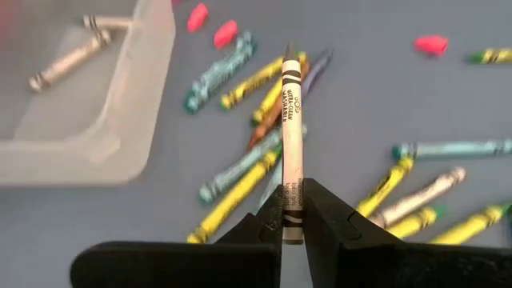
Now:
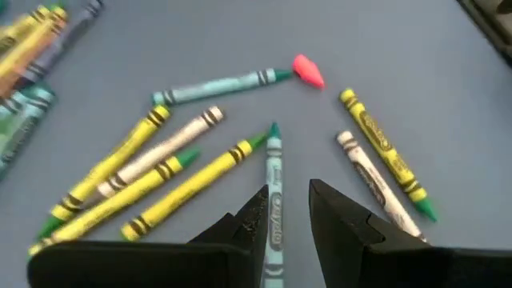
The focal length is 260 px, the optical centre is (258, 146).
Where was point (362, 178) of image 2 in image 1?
out of view
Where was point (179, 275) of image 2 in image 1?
on the gripper
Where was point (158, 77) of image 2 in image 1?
[391, 128]
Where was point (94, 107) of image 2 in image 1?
[341, 147]
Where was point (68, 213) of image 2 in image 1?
hidden
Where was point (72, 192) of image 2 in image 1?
hidden
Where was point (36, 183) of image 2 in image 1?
hidden
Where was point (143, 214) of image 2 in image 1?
hidden
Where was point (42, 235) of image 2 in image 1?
hidden
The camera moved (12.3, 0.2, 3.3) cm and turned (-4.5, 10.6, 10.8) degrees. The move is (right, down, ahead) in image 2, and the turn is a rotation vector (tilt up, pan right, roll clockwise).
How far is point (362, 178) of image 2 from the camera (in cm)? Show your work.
Same point in image 1: out of view, so can't triangulate
Estimated depth ≈ 14.9 cm
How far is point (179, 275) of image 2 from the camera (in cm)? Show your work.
Same point in image 1: it moves with the camera, so can't triangulate
Estimated depth ≈ 3.5 cm
